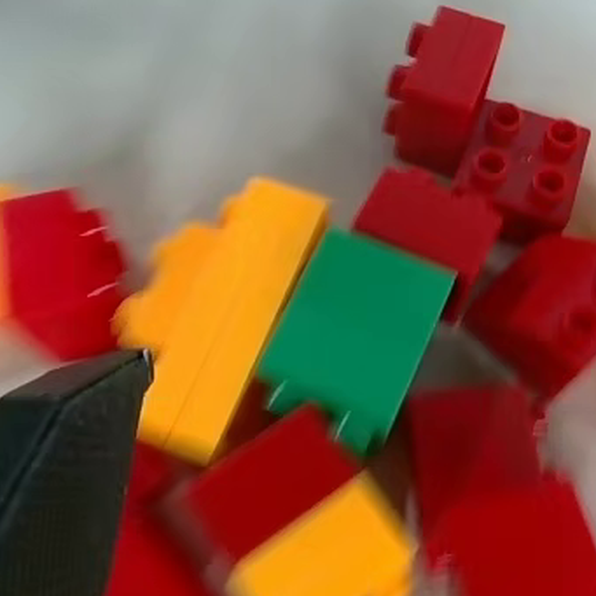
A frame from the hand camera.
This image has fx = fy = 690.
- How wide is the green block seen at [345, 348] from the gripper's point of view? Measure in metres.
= 0.026
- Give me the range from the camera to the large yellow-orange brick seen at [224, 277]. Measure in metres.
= 0.133
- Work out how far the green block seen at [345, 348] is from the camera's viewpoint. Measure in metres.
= 0.125
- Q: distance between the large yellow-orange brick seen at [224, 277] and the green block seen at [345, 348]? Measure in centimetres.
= 2.8
